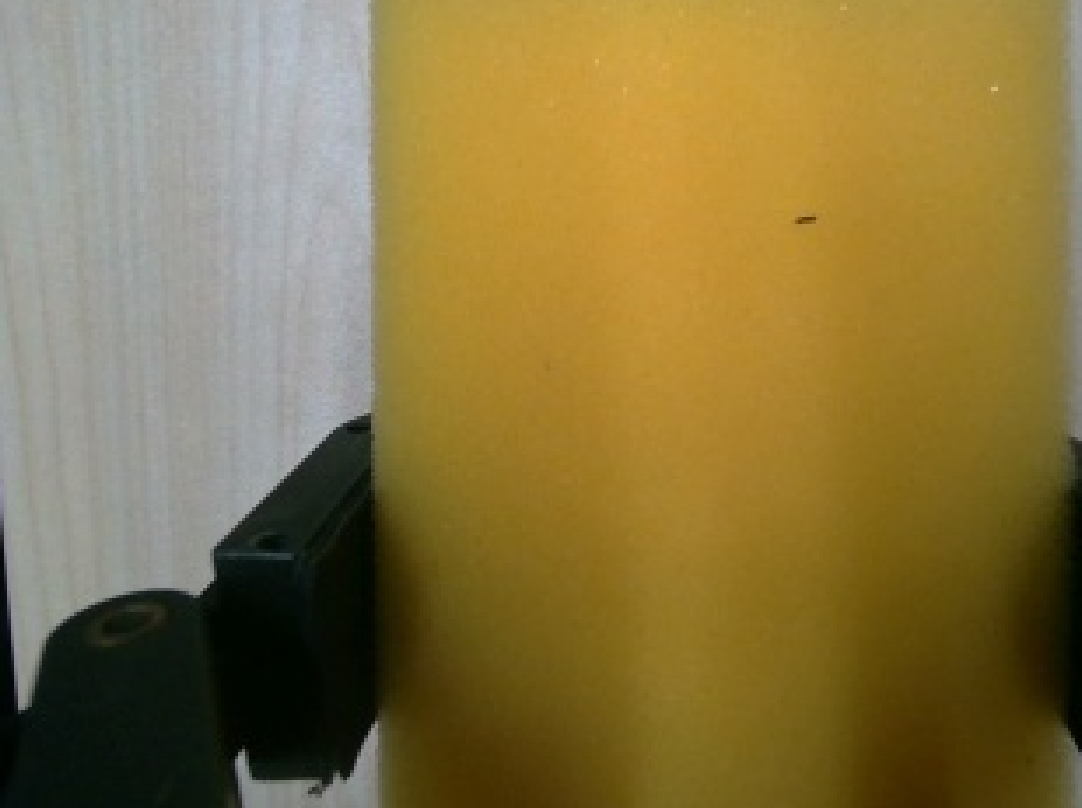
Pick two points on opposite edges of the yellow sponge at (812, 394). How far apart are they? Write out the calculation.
Physical size ≈ 6.2 cm
Edges: (374, 397), (1064, 393)
Size in the image = √((1064 − 374)² + (397 − 393)²) = 690 px
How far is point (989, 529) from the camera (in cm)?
6.3
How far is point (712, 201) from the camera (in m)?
0.060
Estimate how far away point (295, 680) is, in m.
0.063
